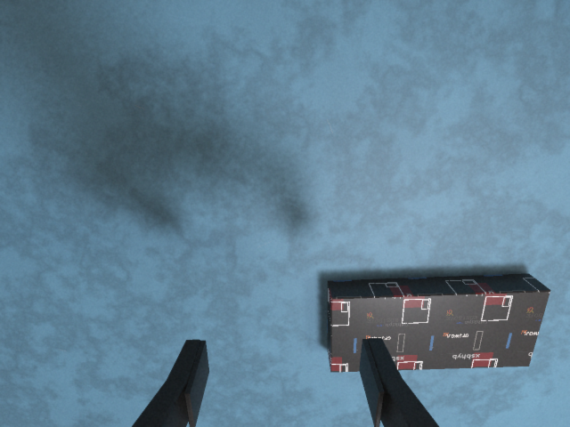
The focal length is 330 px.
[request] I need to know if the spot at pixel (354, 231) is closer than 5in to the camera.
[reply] no
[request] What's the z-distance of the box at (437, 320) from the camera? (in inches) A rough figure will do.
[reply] From where the picture was taken, the box at (437, 320) is about 9in away.
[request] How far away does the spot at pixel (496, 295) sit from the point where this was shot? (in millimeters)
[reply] The distance from the camera to the spot at pixel (496, 295) is 221mm.
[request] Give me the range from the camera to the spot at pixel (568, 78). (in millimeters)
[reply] The spot at pixel (568, 78) is at a depth of 194mm.
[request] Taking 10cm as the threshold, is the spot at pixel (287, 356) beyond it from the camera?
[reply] yes
